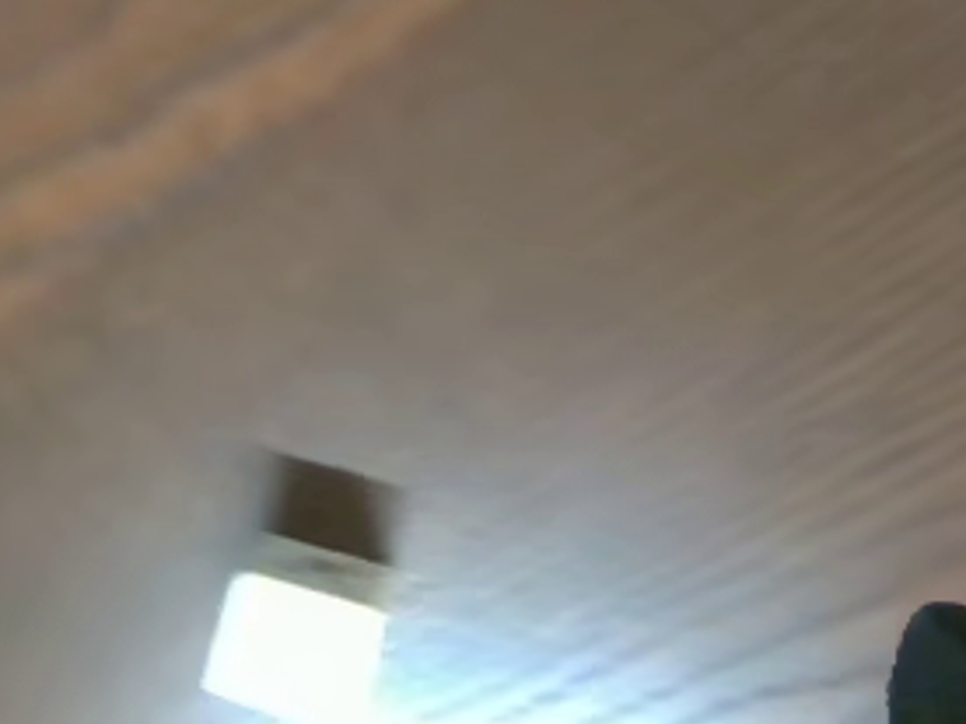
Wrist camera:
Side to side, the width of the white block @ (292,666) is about 1.4 inches.
